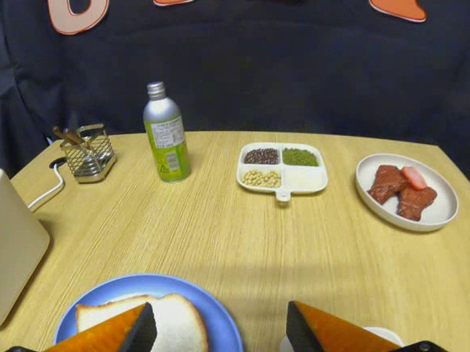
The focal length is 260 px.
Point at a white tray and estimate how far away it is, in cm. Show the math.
Pixel: (305, 180)
Edge pixels: (237, 170), (326, 173)
Apparent size = sqrt((326 - 237)^2 + (173 - 170)^2) = 89 px
Physical size ≈ 16.3 cm
Distance = focal length * physical size / apparent size = 260 * 16.3 / 89 = 47.6 cm
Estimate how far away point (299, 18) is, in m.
0.441
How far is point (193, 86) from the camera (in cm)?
64.3
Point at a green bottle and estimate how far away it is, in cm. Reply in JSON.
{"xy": [162, 117], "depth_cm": 39.7}
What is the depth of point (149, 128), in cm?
41.2
